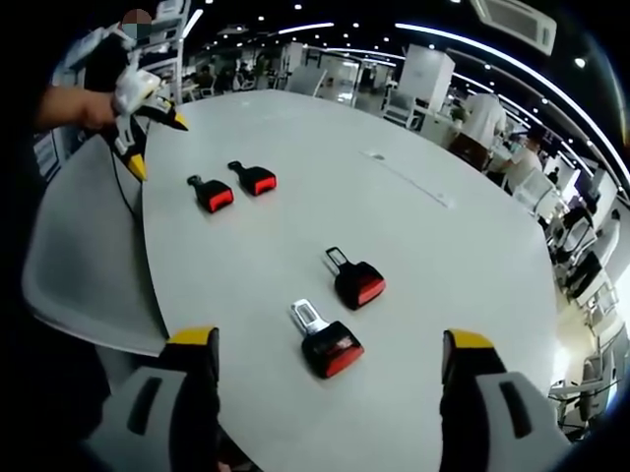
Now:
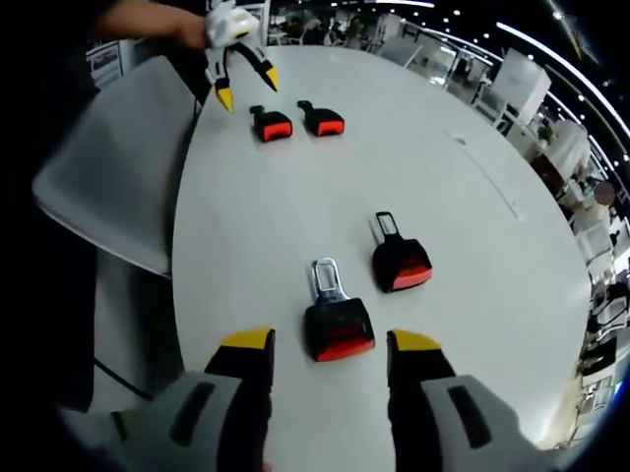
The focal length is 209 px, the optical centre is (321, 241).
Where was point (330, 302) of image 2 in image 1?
[317, 331]
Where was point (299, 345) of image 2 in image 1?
[305, 370]
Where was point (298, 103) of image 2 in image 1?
[229, 165]
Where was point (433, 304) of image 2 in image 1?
[396, 304]
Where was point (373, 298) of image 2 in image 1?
[347, 317]
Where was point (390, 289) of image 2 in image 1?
[357, 306]
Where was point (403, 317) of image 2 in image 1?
[375, 324]
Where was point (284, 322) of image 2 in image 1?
[286, 355]
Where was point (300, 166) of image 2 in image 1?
[250, 228]
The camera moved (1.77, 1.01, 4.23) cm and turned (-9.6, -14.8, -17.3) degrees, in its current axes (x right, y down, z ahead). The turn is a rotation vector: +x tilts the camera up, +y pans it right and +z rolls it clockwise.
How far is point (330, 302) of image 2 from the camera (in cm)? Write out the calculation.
Match in image 1: (317, 331)
Lens distortion: too large to triangulate
Depth ≈ 16.7 cm
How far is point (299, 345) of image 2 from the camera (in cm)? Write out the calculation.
Match in image 1: (305, 370)
Lens distortion: too large to triangulate
Depth ≈ 15.6 cm
